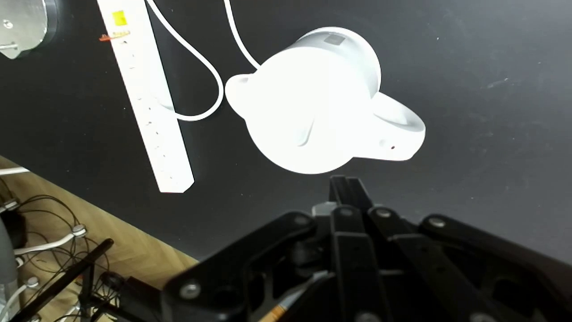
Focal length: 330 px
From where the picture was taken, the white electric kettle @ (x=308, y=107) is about 30 cm away.
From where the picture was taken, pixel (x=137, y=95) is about 51 cm away.
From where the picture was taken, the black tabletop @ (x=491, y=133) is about 44 cm away.
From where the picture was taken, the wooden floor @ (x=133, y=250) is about 194 cm away.
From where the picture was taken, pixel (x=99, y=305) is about 203 cm away.
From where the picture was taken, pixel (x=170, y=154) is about 57 cm away.
